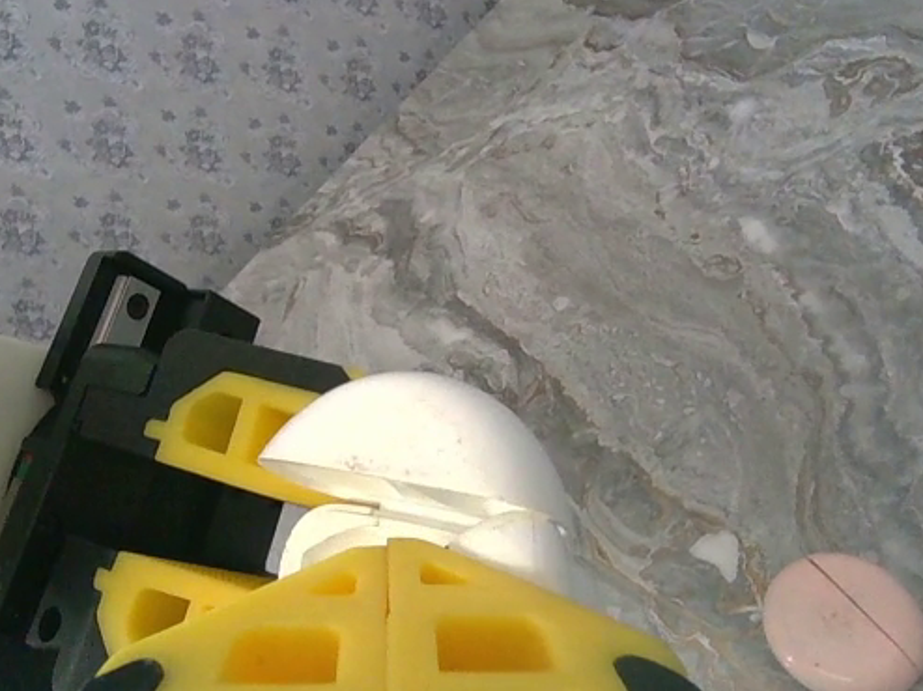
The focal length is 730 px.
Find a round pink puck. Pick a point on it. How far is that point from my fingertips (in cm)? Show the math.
Where the fingertips would meet: pixel (388, 579), depth ≈ 9.3 cm
Round pink puck: pixel (845, 624), depth ≈ 24.7 cm
Ahead = object depth - fingertip depth = 24.7 - 9.3 = 15.4 cm
Right of the fingertips ≈ 15.8 cm
Down from the fingertips ≈ 7.5 cm
Total distance = √(ahead² + right² + down²) = √(15.4² + 15.8² + 7.5²) = 23.3 cm
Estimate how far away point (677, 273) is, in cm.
41.1
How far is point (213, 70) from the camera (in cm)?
70.7
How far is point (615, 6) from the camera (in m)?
0.63
